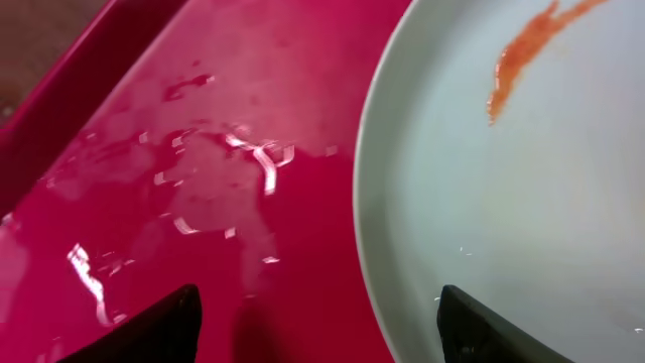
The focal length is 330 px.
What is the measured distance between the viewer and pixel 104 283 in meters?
0.121

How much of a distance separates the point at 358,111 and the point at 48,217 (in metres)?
0.130

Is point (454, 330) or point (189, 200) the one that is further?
point (189, 200)

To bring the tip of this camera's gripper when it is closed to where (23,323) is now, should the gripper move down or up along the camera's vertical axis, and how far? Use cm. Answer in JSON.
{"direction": "down", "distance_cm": 2.0}

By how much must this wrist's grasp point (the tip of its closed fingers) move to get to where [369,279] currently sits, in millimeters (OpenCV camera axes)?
(16, -3, 9)

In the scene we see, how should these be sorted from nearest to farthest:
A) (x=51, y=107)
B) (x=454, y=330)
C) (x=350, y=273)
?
(x=454, y=330) < (x=350, y=273) < (x=51, y=107)

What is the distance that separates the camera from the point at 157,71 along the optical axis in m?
0.135

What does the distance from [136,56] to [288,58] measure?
6.7 centimetres

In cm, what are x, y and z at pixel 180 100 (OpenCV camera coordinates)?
(-5.5, -3.2, 13.0)

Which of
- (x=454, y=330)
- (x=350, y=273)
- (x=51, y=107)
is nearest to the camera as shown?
(x=454, y=330)

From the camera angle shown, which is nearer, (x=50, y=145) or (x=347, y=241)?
(x=347, y=241)

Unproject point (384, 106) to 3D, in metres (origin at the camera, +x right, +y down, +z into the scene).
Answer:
(0.022, -0.025, 0.113)

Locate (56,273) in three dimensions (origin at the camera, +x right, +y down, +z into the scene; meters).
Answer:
(-0.102, 0.036, 0.125)

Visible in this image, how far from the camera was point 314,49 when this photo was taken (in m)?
0.125

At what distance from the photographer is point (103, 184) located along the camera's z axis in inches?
5.09

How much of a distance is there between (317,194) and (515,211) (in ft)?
0.215

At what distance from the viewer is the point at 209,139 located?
0.125 meters

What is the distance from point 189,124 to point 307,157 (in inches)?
1.96

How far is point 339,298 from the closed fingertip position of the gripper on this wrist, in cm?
1.4

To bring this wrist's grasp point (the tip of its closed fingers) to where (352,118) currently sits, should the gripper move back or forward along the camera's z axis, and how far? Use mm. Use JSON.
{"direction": "forward", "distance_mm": 22}

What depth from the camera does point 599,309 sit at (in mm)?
98

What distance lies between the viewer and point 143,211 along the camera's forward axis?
124 millimetres

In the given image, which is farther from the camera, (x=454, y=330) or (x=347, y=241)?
(x=347, y=241)

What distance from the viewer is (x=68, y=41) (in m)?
0.148

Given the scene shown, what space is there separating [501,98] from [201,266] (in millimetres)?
120

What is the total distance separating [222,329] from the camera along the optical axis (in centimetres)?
11.1

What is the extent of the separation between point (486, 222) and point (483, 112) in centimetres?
3.7
